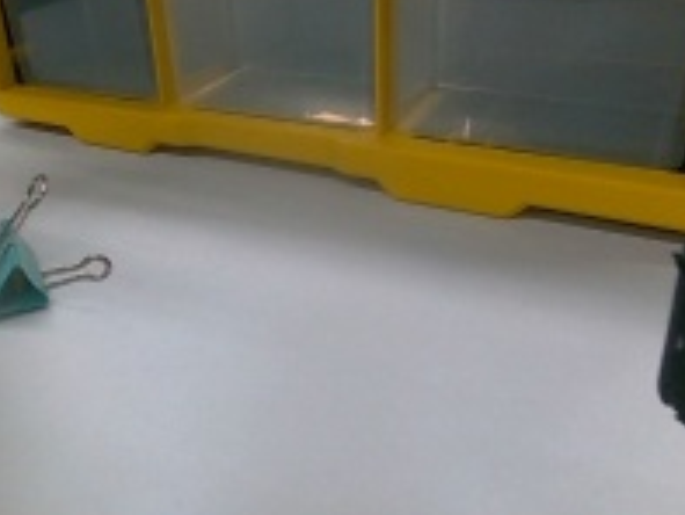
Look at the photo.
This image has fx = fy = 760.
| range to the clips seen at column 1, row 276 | 0.262 m |
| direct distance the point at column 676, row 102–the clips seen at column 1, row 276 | 0.252 m |
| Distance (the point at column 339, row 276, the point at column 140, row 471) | 0.110 m |
